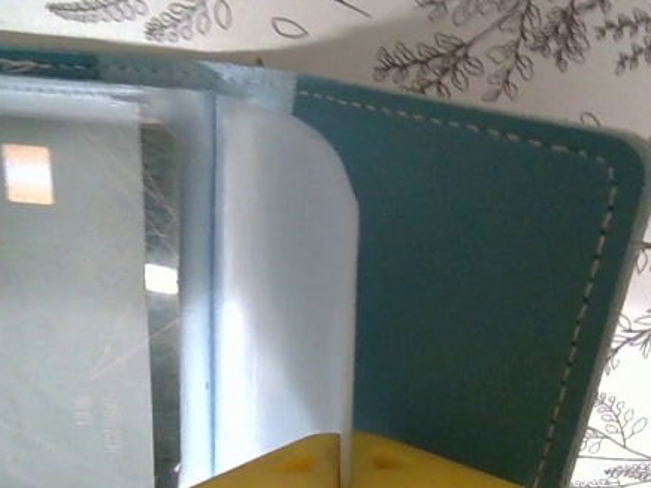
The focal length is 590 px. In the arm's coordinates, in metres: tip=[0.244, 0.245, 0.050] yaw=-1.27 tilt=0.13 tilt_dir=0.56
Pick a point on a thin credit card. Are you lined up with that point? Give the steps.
Thin credit card: at (30, 221)
Going straight down, the gripper lands at: (346, 342)
Gap right in the image ~ -0.054 m
Gap up in the image ~ 0.035 m
Image right, in the arm's axes = (cos(yaw), sin(yaw)) = (cos(-1.27), sin(-1.27)) = (0.296, -0.955)
Image up, in the arm's axes = (-sin(yaw), cos(yaw)) = (0.955, 0.296)
Move = gap right * image right + gap up * image up = -0.054 * (0.296, -0.955) + 0.035 * (0.955, 0.296) = (0.017, 0.062) m
New position = tip + move = (0.244, 0.245) + (0.017, 0.062) = (0.261, 0.307) m
Distance to move = sqrt(0.017**2 + 0.062**2) = 0.064 m
Lined up (within 0.02 m)? 0.064 >= 0.02, so no
